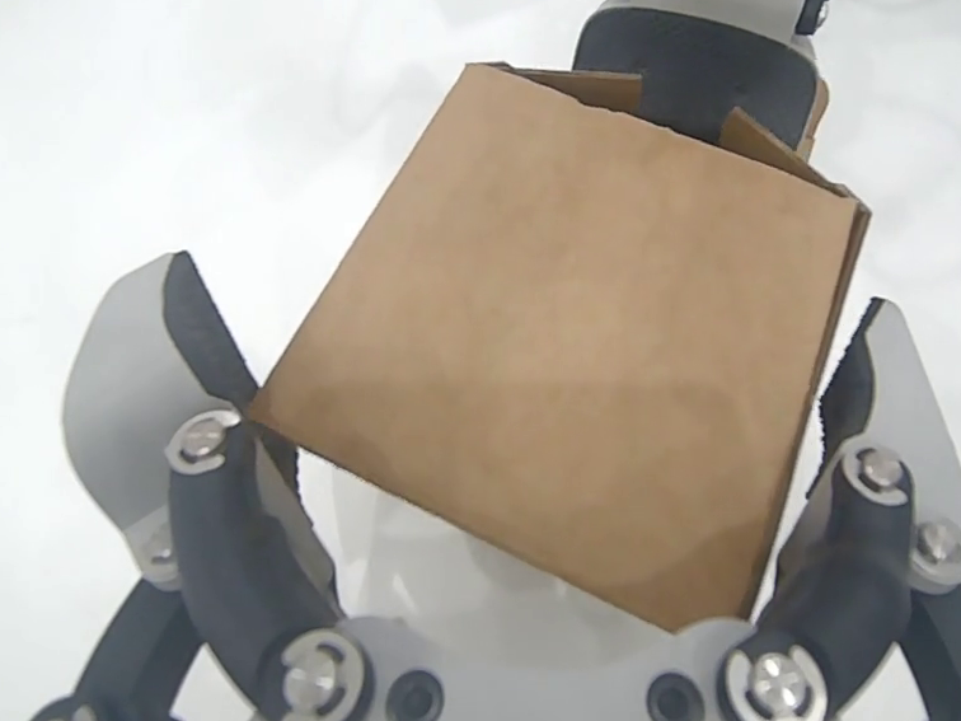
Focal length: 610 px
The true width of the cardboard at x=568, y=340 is 8 cm.
